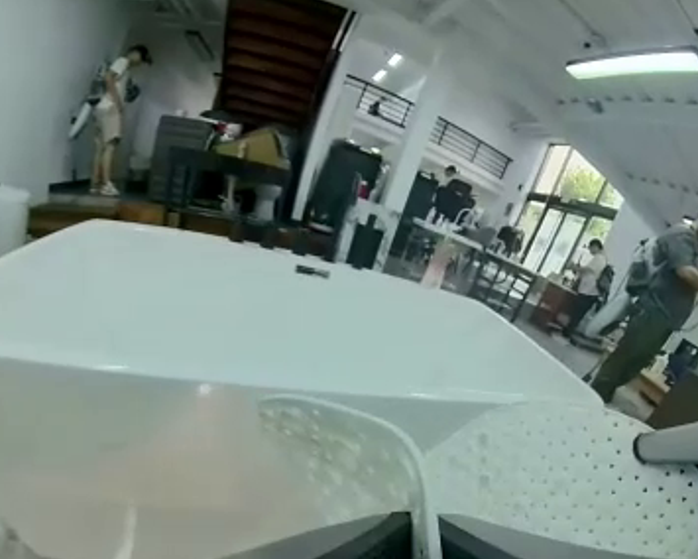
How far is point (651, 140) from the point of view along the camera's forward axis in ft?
8.218

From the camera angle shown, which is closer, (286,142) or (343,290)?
(343,290)

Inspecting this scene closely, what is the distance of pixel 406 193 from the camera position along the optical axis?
10.818 feet

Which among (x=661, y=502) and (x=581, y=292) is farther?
(x=581, y=292)

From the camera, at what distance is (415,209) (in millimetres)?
3626

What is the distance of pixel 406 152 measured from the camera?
125.88 inches

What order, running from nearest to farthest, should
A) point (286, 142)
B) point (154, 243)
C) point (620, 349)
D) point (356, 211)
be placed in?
1. point (154, 243)
2. point (620, 349)
3. point (356, 211)
4. point (286, 142)

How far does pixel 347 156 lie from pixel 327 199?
516 mm

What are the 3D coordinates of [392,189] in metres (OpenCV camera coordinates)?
(0.440, -0.973, 3.274)

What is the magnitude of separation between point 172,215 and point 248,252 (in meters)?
2.548

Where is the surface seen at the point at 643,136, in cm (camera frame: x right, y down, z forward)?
(332.8, -202.4, 256.2)

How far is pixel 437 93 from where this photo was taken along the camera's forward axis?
3080 millimetres

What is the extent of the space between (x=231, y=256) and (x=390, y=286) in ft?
1.717

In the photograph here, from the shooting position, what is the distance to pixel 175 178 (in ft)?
9.641

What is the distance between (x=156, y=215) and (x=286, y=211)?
1362 mm

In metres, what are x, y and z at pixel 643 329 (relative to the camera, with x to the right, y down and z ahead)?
(1.788, 0.191, 1.287)

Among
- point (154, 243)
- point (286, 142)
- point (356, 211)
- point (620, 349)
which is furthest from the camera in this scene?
point (286, 142)

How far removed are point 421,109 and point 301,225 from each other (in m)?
1.795

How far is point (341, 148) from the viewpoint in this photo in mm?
3380

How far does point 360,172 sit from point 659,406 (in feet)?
11.031

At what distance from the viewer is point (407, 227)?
3642 millimetres

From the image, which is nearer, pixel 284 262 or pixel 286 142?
pixel 284 262

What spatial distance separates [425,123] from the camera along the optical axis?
10.329 ft
